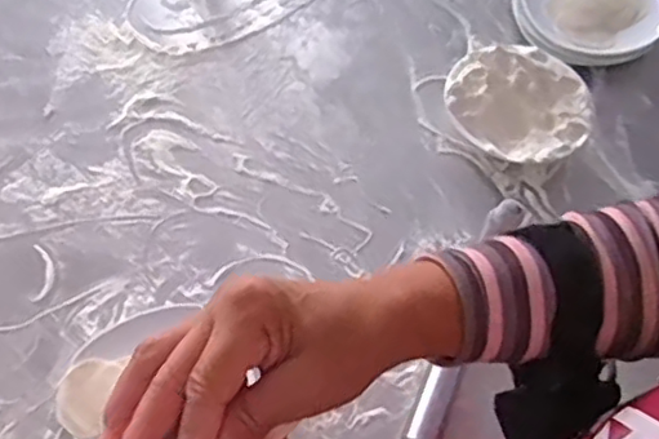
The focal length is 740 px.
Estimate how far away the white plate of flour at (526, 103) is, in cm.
90.7
